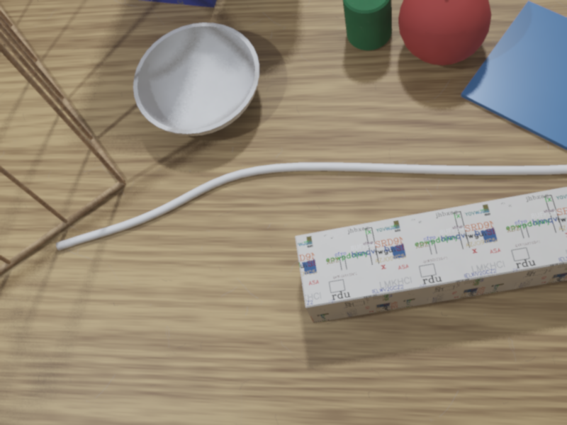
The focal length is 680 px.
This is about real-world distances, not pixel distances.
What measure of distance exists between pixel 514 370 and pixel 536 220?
0.293ft

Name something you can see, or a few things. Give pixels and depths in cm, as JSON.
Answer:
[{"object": "bowl", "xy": [196, 78], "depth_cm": 50.9}]

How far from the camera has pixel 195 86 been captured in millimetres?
506

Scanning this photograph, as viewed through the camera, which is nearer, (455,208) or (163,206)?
(455,208)

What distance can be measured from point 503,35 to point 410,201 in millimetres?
142

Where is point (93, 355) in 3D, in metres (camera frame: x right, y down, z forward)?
(-0.124, 0.094, 0.444)

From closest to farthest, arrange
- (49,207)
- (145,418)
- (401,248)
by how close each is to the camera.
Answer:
1. (401,248)
2. (145,418)
3. (49,207)

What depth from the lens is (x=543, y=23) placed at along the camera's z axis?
0.480 meters

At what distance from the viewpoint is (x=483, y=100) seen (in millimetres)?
465

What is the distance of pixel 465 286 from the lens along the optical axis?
0.396 m

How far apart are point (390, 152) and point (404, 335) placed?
0.126m

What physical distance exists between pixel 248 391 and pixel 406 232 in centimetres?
13.8

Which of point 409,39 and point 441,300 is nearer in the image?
point 441,300

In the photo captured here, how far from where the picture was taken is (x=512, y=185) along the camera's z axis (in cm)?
44.3

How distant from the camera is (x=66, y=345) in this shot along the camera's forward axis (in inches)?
17.71

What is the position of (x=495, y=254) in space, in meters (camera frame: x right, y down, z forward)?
(0.121, 0.024, 0.387)

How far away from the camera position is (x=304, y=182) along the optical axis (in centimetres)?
46.7

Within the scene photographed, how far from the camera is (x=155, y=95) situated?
50.1 centimetres
